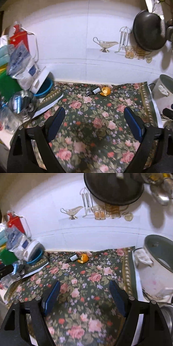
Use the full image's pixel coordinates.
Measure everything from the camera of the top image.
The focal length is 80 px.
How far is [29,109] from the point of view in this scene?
36.0cm

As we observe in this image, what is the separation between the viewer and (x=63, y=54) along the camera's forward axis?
0.446 meters

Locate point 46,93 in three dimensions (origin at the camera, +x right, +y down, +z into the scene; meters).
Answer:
(-0.254, 0.044, 0.479)

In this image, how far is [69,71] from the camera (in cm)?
51.8

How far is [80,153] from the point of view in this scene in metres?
0.253

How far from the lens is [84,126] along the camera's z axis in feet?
1.157

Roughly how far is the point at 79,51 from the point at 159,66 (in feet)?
1.755

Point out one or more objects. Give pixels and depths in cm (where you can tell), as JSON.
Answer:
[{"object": "black wok", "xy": [148, 32], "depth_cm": 22.5}, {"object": "orange peel", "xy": [105, 91], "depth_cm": 49.6}, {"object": "blue bowl", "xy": [43, 87], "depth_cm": 48.9}, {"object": "green box", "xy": [5, 85]}, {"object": "small dark bottle", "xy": [94, 91], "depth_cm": 49.1}, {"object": "floral mat", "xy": [94, 119], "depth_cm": 38.0}]

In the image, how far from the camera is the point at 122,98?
48.8 centimetres

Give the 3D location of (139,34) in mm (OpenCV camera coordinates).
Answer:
(233, -239, 263)

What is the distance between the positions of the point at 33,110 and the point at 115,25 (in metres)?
0.616

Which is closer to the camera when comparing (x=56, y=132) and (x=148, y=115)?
(x=56, y=132)

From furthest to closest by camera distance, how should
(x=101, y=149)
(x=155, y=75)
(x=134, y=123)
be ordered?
(x=155, y=75) → (x=101, y=149) → (x=134, y=123)

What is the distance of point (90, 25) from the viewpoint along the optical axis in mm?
324

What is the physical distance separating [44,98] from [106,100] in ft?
1.237

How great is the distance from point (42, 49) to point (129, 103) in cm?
65.3

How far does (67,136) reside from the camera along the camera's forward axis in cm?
31.1

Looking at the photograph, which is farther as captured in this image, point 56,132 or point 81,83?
point 81,83
